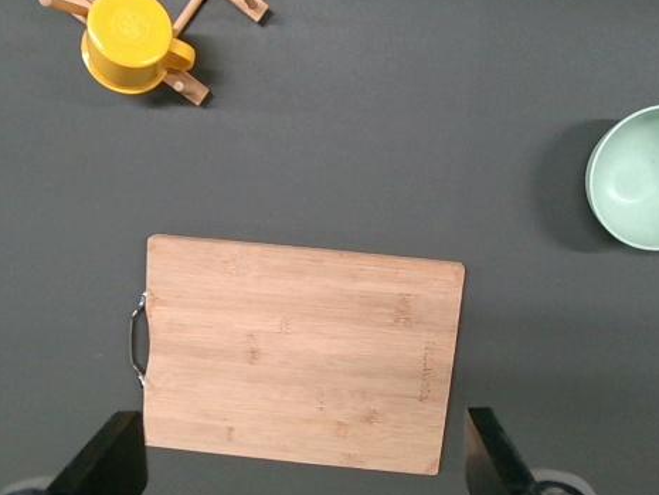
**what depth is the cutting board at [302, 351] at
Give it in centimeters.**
58.9 centimeters

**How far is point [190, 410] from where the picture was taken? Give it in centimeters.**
60.8 centimeters

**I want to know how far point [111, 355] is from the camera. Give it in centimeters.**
61.3 centimeters

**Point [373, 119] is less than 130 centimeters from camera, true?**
yes

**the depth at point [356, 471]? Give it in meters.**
0.621 meters

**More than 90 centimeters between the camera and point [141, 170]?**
no

